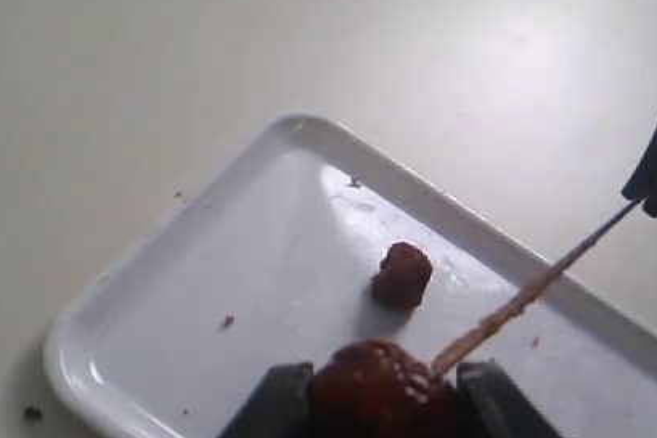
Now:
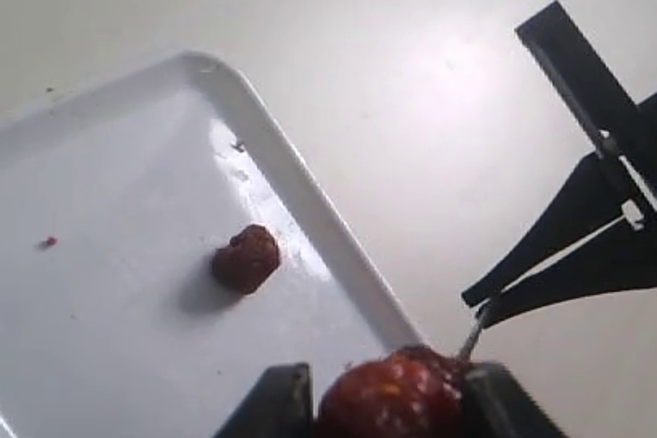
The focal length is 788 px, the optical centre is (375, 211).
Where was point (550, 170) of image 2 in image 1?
[655, 97]
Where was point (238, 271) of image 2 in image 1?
[398, 290]
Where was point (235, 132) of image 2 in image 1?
[346, 172]
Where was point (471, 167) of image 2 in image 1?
[576, 122]
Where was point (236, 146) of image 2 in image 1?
[353, 184]
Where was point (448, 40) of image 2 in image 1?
[506, 18]
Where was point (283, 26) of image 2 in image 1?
[352, 65]
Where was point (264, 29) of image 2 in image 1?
[336, 75]
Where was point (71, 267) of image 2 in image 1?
[253, 335]
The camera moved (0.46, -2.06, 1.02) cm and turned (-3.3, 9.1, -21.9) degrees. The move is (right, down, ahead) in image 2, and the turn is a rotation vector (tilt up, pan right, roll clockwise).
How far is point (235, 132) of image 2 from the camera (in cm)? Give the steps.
In image 1: (346, 172)
Lens distortion: small
With the camera's turn undone = (346, 172) rotated by (3.3, -9.1, 21.9) degrees = (247, 94)
Disparity in y = 94 − 132 = -38 px
Pixels from centre = 94 − 211 = -117 px
Depth = (focal length × move down − pixels from centre × move ahead) ÷ disparity = (788 × (-2.06) − (-117) × 1.02) ÷ (-38) = (-1623.28 − (-119.34)) ÷ (-38) = -1503.94 ÷ (-38) = 39.6 cm
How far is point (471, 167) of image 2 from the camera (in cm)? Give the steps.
In image 1: (576, 122)
Lens distortion: small
With the camera's turn undone = (576, 122) rotated by (3.3, -9.1, 21.9) degrees = (477, 136)
Disparity in y = 136 − 167 = -31 px
Pixels from centre = 136 − 211 = -75 px
Depth = (focal length × move down − pixels from centre × move ahead) ÷ disparity = (788 × (-2.06) − (-75) × 1.02) ÷ (-31) = (-1623.28 − (-76.5)) ÷ (-31) = -1546.78 ÷ (-31) = 49.9 cm
